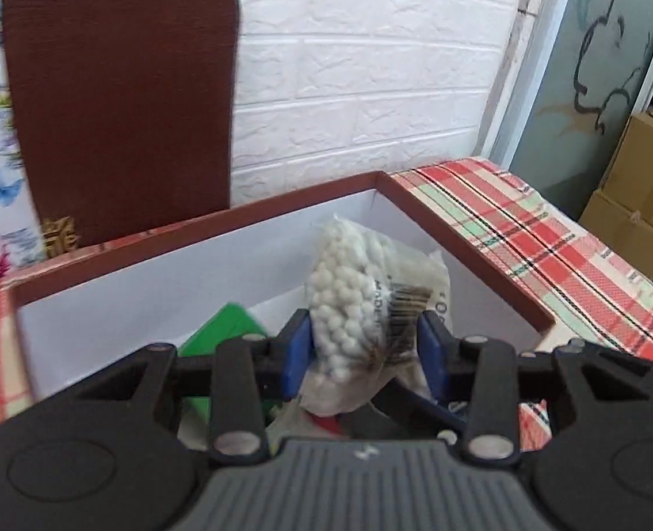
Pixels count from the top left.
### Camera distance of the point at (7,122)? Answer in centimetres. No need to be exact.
26 centimetres from the camera.

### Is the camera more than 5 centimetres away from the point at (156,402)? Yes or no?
yes

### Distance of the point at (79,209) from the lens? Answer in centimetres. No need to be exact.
35 centimetres.

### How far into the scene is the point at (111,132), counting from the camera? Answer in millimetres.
About 328 millimetres from the camera.

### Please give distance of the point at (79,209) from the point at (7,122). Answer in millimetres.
I'd say 111 millimetres.

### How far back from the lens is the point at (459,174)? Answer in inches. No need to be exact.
Approximately 23 inches.

